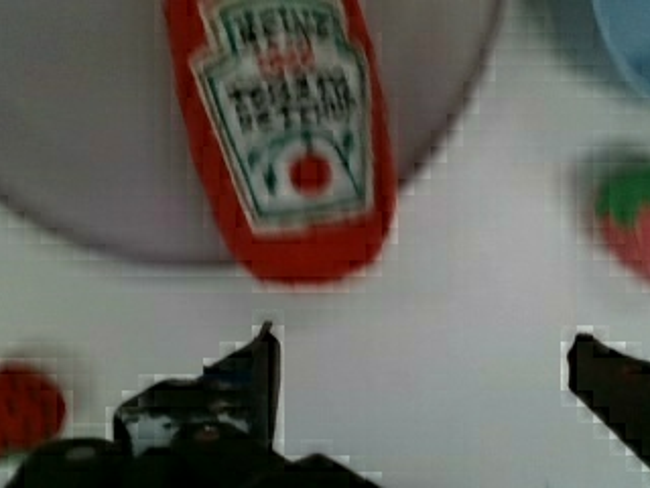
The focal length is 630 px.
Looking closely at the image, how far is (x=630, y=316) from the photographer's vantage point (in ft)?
0.883

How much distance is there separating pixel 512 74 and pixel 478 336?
119 millimetres

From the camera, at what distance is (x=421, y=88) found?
0.893 feet

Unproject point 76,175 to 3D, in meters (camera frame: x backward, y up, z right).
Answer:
(-0.256, 0.028, -0.103)

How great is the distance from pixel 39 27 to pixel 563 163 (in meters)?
0.235

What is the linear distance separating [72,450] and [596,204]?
0.246 metres

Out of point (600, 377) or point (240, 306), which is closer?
point (600, 377)

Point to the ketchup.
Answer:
(289,143)

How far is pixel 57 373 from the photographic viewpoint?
0.819 ft

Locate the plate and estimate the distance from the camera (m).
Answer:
(35, 131), 0.259 m

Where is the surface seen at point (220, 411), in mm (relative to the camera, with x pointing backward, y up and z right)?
(-112, -30, -19)

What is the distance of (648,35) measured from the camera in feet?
0.914

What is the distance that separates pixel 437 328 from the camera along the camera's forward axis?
26.8 centimetres

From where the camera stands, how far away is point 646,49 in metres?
0.278

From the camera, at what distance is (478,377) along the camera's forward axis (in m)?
0.264

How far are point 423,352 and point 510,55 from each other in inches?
5.50

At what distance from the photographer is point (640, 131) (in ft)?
0.924

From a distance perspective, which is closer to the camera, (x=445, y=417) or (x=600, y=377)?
(x=600, y=377)
